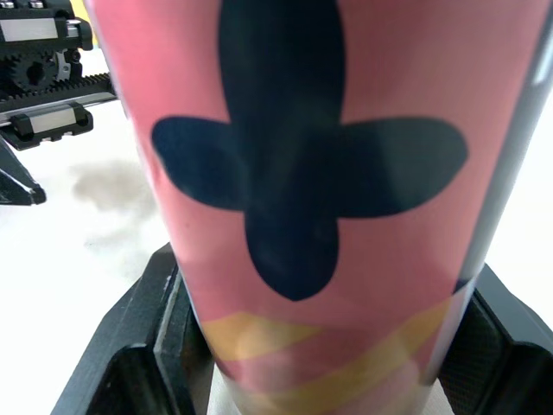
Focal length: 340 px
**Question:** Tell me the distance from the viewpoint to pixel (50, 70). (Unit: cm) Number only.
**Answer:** 14.7

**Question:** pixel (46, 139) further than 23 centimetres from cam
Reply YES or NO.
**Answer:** NO.

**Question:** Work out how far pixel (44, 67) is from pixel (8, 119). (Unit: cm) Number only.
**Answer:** 2.7

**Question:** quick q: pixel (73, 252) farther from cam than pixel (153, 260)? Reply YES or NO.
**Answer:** YES.

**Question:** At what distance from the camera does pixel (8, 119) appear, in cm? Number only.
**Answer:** 14.0

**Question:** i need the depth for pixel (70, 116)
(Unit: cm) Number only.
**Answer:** 15.9

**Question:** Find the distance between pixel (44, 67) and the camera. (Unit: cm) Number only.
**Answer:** 14.4

